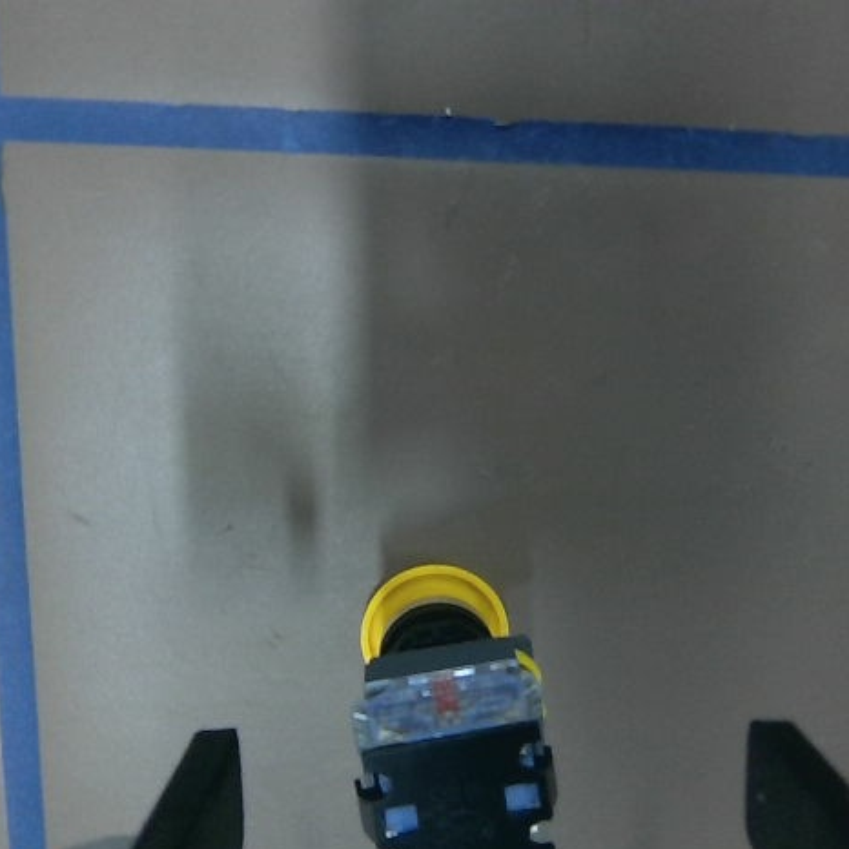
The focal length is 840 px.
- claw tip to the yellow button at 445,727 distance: 1.1 centimeters.
